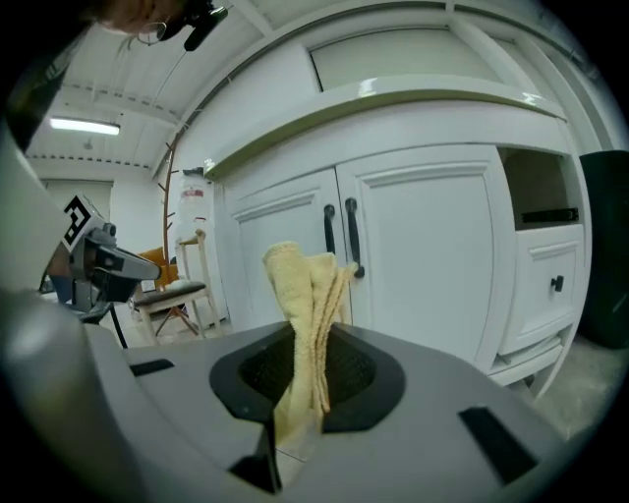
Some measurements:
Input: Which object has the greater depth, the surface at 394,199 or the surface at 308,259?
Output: The surface at 394,199.
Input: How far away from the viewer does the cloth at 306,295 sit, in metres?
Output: 0.096 metres.
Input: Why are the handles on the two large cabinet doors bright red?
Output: They are not red; they are black.
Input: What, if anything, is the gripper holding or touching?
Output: The gripper is holding a folded yellow cloth.
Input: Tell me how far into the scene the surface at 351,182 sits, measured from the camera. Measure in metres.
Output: 0.225 metres.
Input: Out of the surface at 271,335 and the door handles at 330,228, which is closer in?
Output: The surface at 271,335.
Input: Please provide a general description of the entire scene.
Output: A gripper with a piece of yellow fabric is positioned before a white cabinet with paneled doors and dark handles. To the left are a chair, a wooden coat stand and some robotic-looking equipment bearing a black-and-white marker. The room has a white ceiling with a lit elongated lamp.
